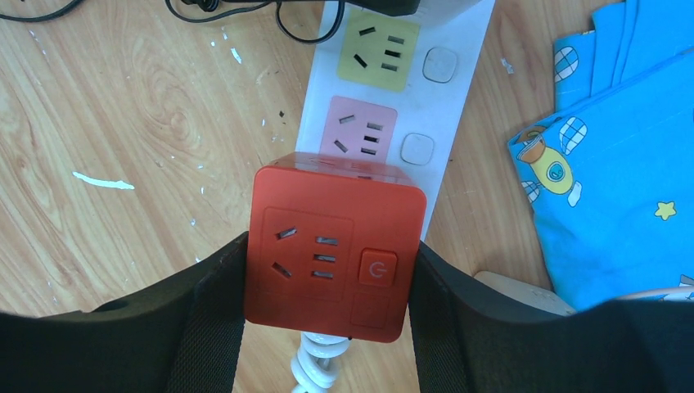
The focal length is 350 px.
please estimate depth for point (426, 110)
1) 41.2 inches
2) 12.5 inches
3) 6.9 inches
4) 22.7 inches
3
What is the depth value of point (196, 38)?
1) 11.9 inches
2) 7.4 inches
2
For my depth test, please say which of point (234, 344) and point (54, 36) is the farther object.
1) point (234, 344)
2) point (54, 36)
2
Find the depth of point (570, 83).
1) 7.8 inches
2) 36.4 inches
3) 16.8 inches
1
